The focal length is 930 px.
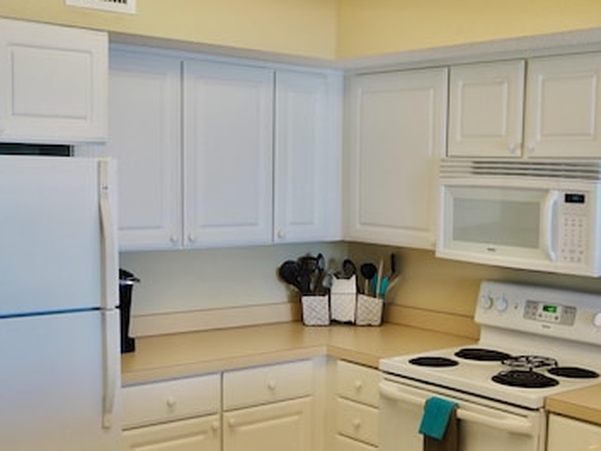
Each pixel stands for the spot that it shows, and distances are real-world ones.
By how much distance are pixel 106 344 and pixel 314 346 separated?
100 centimetres

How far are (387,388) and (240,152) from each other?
1.14 m

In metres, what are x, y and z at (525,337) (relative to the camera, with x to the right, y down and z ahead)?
(0.87, 0.44, 3.57)

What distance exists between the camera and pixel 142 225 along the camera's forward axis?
139 inches

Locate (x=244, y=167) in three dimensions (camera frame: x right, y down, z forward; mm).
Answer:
(-225, -232, 3813)

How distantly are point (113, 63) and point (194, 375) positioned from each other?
1160 mm

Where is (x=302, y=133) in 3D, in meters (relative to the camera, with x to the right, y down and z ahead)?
(0.01, -0.39, 4.00)

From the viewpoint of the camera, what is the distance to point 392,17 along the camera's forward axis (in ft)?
11.7

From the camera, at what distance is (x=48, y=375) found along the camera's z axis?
2.84 meters

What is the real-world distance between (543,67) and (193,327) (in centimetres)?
179

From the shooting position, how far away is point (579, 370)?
3.26 meters

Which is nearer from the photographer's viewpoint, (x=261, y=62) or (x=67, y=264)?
(x=67, y=264)

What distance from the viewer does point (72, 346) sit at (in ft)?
9.45

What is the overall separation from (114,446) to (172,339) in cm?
84

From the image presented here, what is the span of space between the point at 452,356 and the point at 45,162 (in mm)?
1633

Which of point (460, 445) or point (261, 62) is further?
point (261, 62)

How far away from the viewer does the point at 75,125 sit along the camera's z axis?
10.1ft

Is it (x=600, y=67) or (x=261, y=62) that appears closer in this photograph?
(x=600, y=67)

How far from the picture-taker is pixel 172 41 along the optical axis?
3411mm

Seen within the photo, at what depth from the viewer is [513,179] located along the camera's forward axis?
3.34 m

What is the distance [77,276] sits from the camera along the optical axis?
2.89 m
